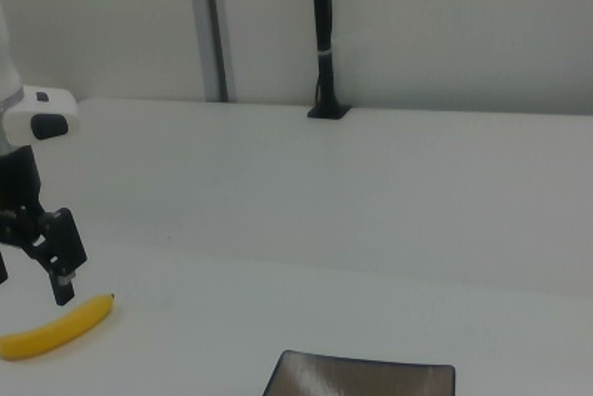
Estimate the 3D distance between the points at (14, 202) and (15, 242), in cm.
5.7
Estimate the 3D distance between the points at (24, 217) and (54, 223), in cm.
3.5
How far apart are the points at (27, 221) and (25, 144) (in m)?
0.072
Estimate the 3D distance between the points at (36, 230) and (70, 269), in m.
0.049
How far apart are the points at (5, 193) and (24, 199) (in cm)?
2.1
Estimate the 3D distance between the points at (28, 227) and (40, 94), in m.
0.125
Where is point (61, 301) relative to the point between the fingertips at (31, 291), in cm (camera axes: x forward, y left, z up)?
-3.4, -3.6, -1.1
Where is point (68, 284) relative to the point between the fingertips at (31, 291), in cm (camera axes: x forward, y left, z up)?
-4.1, -4.5, 0.7
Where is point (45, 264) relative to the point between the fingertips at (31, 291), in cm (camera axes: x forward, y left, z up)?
-5.8, -2.4, 2.5
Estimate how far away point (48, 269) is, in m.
0.873
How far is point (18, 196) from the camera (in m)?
0.834
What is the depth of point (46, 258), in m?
0.868
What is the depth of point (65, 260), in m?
0.852
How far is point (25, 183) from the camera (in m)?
0.836
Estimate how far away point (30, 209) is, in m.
0.848
